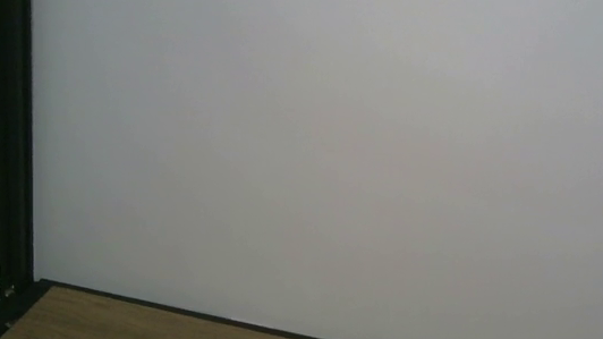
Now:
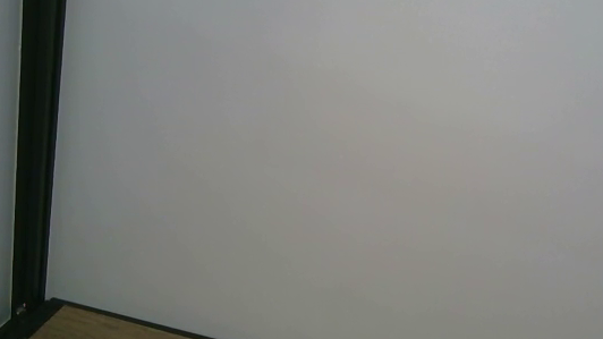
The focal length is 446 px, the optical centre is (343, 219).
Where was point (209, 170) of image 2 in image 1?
[193, 144]
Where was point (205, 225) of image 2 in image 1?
[193, 200]
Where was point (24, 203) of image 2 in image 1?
[4, 183]
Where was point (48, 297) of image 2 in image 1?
[36, 278]
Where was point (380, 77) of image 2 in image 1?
[366, 41]
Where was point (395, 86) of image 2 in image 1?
[382, 50]
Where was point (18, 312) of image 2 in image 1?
[7, 294]
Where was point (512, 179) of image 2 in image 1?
[505, 144]
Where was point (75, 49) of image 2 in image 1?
[46, 19]
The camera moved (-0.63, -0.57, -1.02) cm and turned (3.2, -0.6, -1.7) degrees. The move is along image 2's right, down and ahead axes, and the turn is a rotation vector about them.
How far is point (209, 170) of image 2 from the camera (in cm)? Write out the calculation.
Match in image 1: (193, 144)
Lens distortion: small
Without the rotation = (193, 144) rotated by (-3.2, 0.6, 1.7) degrees = (201, 165)
Shift in x = 201 - 209 = -8 px, too small to triangulate
Estimated depth: about 57.0 cm
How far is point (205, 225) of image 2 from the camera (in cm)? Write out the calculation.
Match in image 1: (193, 200)
Lens distortion: small
Without the rotation = (193, 200) rotated by (-3.2, 0.6, 1.7) degrees = (199, 221)
Shift in x = 199 - 205 = -6 px, too small to triangulate
Estimated depth: about 59.7 cm
